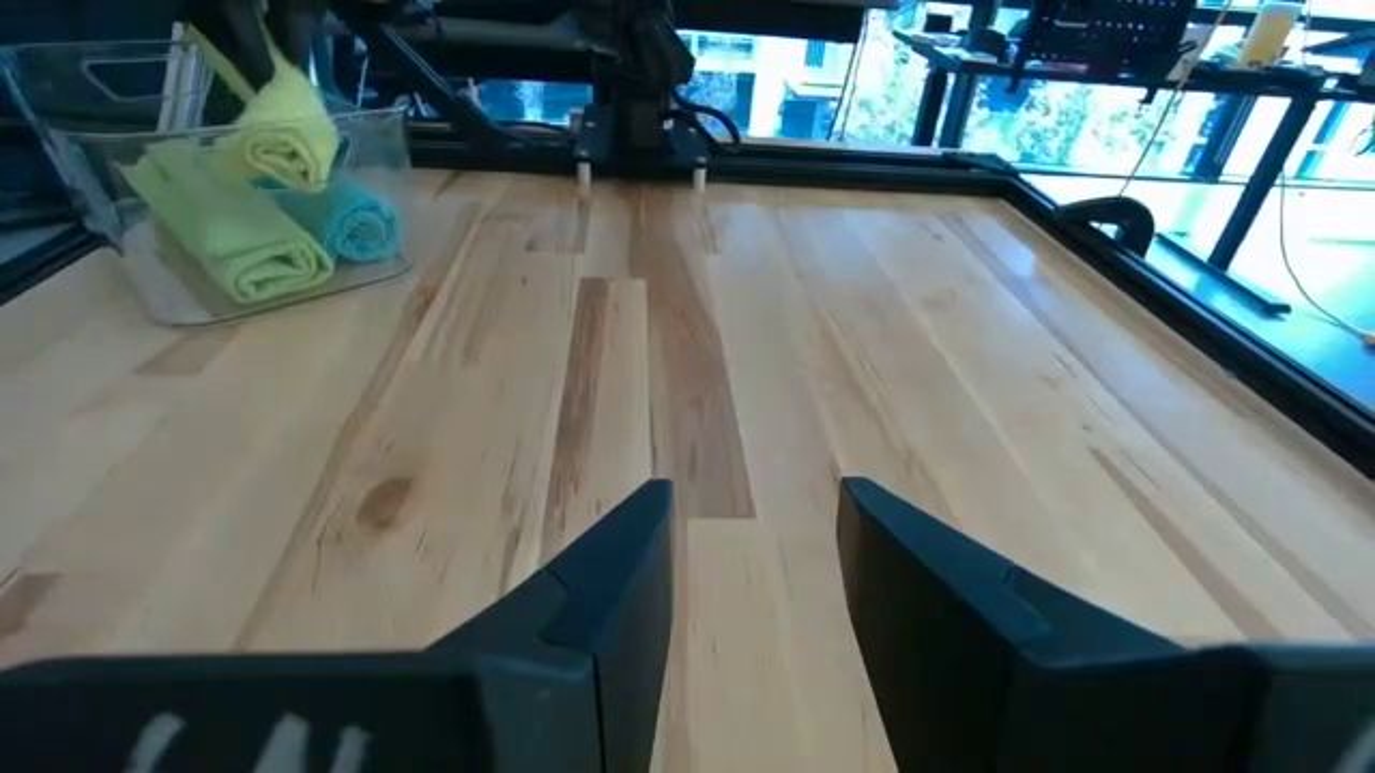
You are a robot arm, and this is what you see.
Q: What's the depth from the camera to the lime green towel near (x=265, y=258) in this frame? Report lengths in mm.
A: Roughly 395 mm
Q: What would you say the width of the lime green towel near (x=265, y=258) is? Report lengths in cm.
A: Roughly 5.0 cm
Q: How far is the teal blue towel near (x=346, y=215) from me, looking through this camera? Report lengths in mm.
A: Roughly 437 mm
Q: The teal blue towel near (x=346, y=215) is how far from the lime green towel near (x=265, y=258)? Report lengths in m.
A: Roughly 0.060 m
